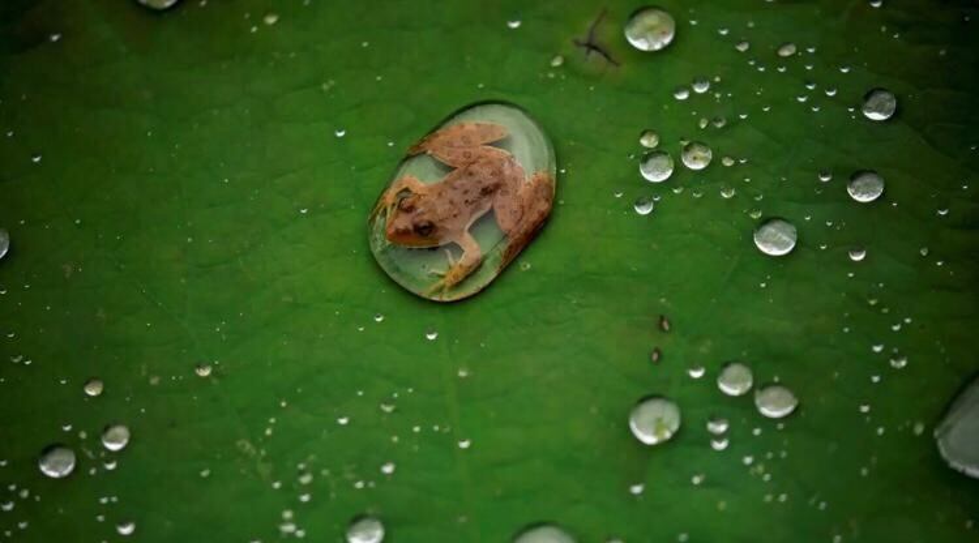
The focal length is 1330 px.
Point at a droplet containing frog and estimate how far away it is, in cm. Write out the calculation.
Position in the image: (465, 201)
Edges: (397, 282), (533, 120)
Span in pixels = √((533 - 397)² + (282 - 120)²) = 212 px
Physical span ≈ 2.5 cm
Distance = focal length × physical span / span in pixels = 1330 × 2.5 / 212 = 15.7 cm
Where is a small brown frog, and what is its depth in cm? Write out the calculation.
Position in the image: (466, 199)
Edges: (385, 232), (546, 172)
Span in pixels = √((546 - 385)² + (232 - 172)²) = 172 px
Physical span ≈ 2.0 cm
Distance = focal length × physical span / span in pixels = 1330 × 2.0 / 172 = 15.5 cm
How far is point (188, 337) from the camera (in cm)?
15.4
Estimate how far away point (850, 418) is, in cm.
14.9
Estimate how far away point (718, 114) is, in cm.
15.9
